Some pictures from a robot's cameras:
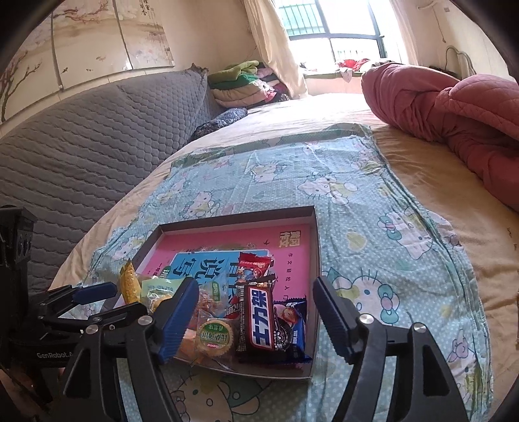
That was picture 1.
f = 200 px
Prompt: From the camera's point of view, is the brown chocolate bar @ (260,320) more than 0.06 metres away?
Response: Yes.

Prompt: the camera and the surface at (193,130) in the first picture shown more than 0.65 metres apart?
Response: Yes.

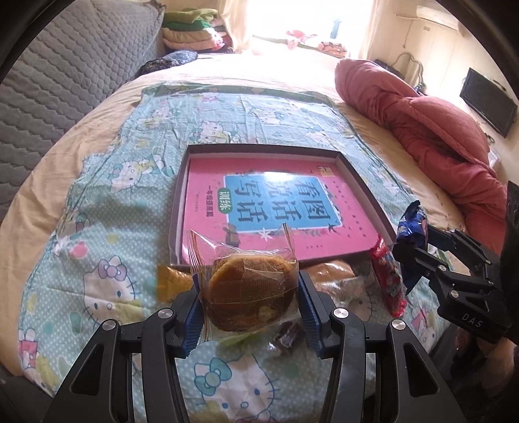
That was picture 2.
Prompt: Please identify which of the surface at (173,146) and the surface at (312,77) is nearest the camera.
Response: the surface at (173,146)

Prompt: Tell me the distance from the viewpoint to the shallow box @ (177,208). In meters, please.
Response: About 0.235 metres.

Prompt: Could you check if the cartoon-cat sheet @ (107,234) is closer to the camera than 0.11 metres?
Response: No.

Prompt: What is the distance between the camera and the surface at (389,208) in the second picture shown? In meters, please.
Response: I'd estimate 0.345 metres.

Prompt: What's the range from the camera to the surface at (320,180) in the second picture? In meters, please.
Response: The camera is 0.342 metres from the surface at (320,180) in the second picture.

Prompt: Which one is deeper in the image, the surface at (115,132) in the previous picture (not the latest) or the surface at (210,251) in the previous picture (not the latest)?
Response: The surface at (115,132) in the previous picture (not the latest) is deeper.

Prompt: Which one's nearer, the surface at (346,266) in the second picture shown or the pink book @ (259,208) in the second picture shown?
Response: The surface at (346,266) in the second picture shown is closest.

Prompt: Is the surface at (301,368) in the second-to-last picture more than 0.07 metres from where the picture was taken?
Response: Yes.

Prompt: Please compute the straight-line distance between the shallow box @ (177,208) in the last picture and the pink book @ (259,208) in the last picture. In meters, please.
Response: Roughly 0.113 metres in a straight line.

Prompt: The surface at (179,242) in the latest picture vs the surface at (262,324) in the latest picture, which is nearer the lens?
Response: The surface at (262,324) in the latest picture, by the look of it.

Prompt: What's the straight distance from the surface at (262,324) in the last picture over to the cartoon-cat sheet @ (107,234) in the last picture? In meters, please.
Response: Roughly 0.240 metres.

